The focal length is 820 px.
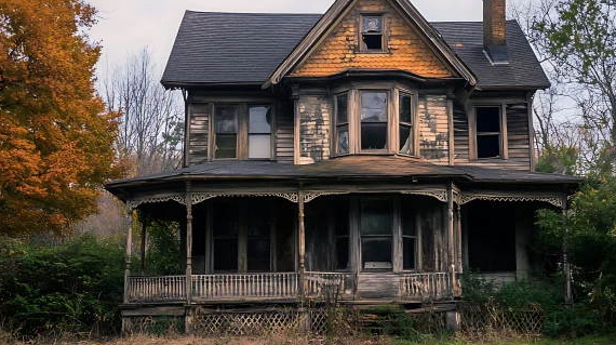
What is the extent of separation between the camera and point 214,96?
79.4ft

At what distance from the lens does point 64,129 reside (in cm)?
2713

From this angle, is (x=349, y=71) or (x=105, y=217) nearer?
(x=349, y=71)

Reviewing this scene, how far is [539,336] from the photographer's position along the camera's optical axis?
19.0 meters

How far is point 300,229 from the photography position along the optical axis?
808 inches

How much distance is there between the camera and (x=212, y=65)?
24.7 m

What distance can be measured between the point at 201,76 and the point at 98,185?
7.05 meters

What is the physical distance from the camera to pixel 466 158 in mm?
24417

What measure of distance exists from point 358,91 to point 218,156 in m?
4.73

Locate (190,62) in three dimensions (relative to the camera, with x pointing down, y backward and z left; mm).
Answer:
(-3305, -24864, 3509)

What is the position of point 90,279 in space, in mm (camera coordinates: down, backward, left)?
(2775, -21611, 5641)

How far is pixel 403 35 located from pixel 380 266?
656cm

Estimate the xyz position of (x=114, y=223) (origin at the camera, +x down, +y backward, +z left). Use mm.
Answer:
(3822, -62630, 14579)

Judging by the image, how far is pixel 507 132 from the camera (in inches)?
973

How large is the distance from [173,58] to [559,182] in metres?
11.8

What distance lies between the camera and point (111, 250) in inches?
941

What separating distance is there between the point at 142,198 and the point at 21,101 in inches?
243

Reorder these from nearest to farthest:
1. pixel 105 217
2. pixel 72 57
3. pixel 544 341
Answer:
pixel 544 341 → pixel 72 57 → pixel 105 217

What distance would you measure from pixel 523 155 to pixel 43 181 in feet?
47.0

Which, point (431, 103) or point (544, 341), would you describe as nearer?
point (544, 341)

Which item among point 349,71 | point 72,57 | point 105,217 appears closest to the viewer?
point 349,71

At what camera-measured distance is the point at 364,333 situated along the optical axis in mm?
18954

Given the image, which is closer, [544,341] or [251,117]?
[544,341]
